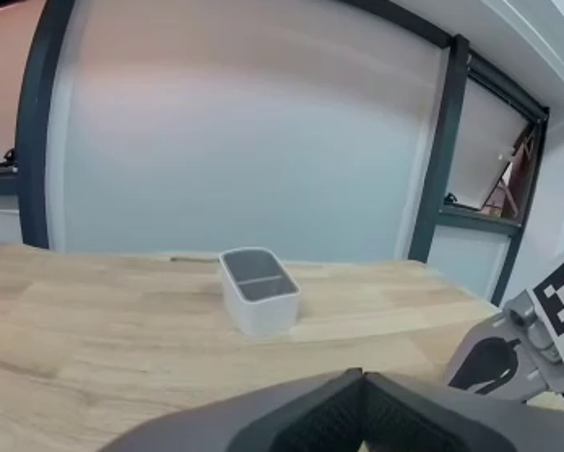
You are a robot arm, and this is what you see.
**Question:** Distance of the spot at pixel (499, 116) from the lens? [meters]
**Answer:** 1.133 m.

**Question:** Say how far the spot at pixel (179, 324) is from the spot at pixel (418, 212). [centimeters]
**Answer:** 114.8 cm.

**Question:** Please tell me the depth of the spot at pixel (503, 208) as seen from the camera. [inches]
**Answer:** 53.6 in.

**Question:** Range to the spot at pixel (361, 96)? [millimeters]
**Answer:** 981 mm.

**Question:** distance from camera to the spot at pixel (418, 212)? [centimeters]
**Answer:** 110.8 cm.

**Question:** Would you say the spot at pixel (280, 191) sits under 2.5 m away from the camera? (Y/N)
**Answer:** Y.

